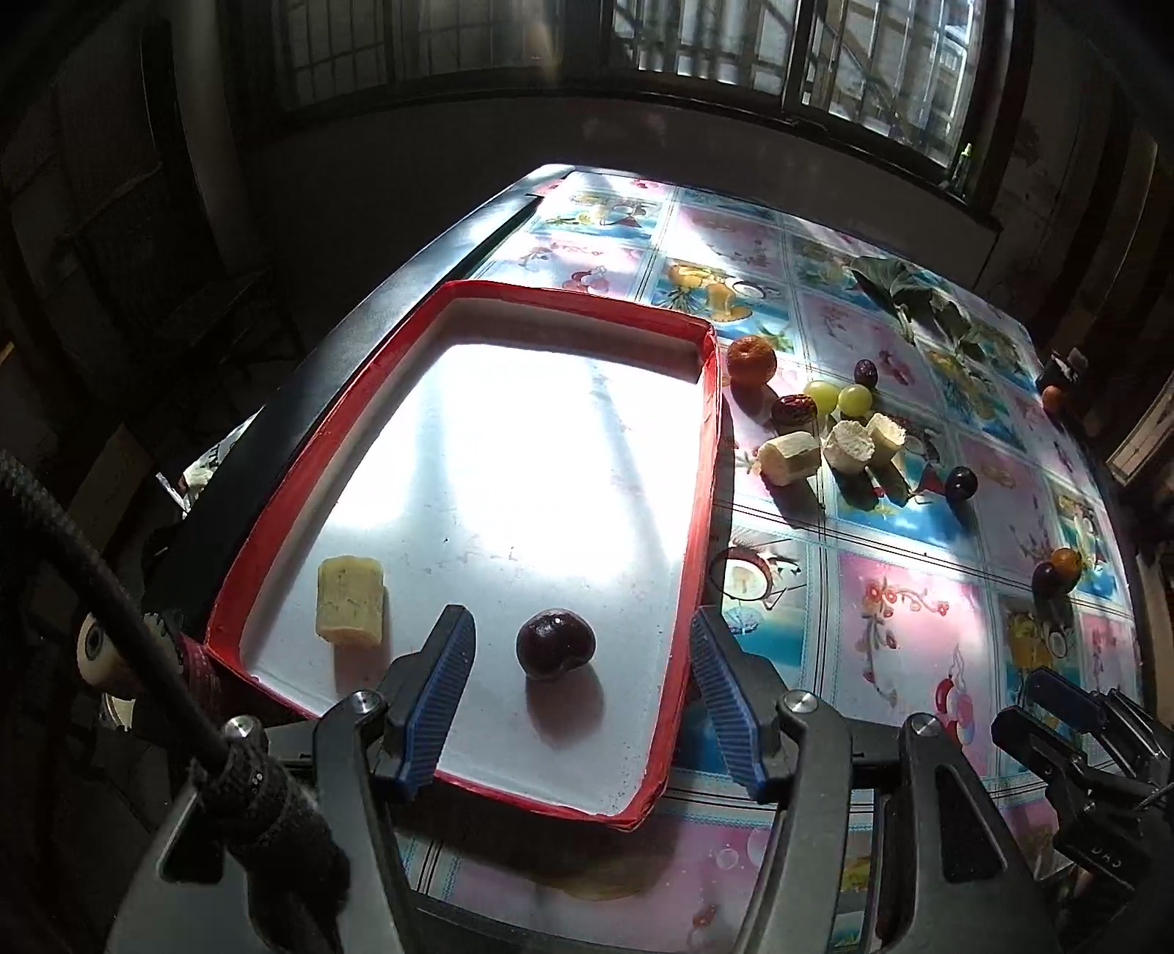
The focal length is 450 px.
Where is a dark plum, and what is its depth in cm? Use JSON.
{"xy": [555, 645], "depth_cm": 16.7}
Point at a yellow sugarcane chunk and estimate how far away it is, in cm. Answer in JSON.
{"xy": [351, 599], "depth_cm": 16.8}
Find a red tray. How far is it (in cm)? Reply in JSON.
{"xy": [708, 470], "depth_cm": 21.4}
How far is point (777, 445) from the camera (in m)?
0.23
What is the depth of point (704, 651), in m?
0.10
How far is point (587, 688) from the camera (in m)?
0.18
